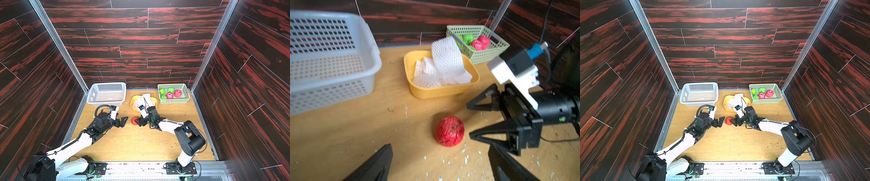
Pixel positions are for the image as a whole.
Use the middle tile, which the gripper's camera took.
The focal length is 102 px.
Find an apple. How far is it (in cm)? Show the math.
Location: (450, 131)
Edges: (435, 128), (464, 134)
Size in the image = sqrt((464 - 435)^2 + (134 - 128)^2) = 30 px
Actual size: about 6.6 cm
Depth = focal length * actual size / size in the image = 102 * 6.6 / 30 = 22.4 cm
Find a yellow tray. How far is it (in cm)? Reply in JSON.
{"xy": [431, 92], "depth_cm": 30.0}
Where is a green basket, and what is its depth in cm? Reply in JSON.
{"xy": [486, 54], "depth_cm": 47.9}
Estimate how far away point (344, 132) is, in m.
0.23
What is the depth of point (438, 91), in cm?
30.1
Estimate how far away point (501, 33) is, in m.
0.65
